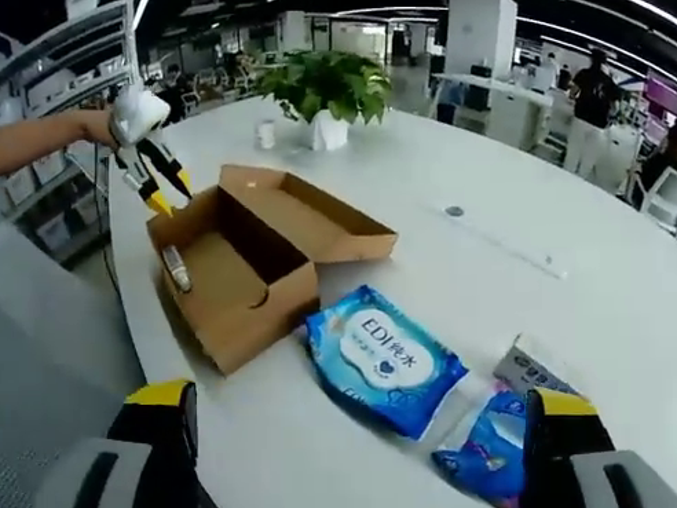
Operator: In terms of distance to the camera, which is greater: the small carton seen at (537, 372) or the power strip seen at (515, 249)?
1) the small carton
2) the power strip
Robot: 2
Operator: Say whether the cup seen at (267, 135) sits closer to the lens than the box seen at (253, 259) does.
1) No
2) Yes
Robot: 1
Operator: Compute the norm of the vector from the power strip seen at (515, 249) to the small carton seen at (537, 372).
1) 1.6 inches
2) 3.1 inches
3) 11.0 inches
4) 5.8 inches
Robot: 3
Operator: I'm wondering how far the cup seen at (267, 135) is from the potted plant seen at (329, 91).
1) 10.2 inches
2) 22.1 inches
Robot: 1
